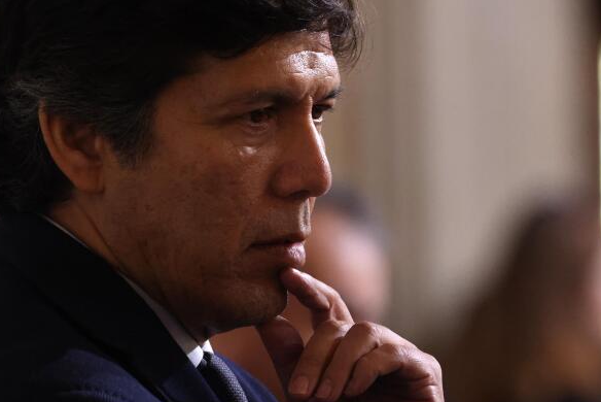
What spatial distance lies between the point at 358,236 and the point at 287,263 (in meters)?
4.30

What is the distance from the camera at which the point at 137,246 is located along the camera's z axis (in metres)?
3.72

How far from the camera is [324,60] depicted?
382 cm

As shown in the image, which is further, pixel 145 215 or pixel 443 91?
pixel 443 91

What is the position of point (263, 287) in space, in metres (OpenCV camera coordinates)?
(-0.05, 0.11, 3.81)

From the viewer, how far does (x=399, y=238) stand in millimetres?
15854

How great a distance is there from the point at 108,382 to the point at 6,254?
0.40m

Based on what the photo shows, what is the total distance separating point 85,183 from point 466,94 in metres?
12.4

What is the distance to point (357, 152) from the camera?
631 inches

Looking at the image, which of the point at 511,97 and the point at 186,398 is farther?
the point at 511,97

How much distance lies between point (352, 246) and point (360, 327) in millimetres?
3914

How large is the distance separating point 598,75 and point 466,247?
1.37 m

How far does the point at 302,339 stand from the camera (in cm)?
422

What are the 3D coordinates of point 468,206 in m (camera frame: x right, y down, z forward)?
(0.93, 0.03, 16.00)

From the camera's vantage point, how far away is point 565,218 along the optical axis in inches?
413

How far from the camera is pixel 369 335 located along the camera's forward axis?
161 inches

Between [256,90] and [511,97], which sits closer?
[256,90]

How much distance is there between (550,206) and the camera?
1076cm

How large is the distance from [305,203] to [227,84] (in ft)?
0.88

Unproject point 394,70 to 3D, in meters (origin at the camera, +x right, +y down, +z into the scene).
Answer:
(0.52, -0.72, 15.92)

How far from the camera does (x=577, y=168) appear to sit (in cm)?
1618
